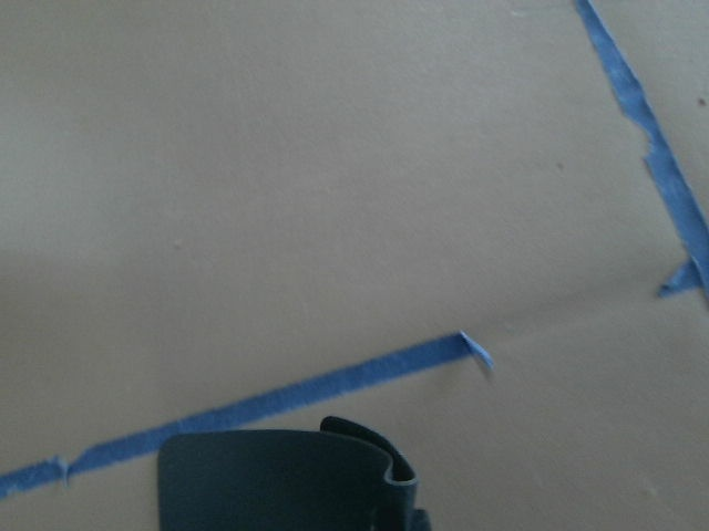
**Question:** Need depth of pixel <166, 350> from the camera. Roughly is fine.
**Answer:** 218mm.

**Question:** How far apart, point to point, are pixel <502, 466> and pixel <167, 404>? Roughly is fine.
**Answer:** 136mm.

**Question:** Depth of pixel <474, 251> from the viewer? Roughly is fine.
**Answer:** 199mm.

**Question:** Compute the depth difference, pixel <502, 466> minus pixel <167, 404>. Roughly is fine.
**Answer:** -29mm.

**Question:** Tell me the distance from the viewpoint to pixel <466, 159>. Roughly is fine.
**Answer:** 205mm.

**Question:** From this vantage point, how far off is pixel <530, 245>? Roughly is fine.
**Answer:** 195mm.

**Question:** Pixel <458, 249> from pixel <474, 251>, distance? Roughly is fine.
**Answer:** 6mm.

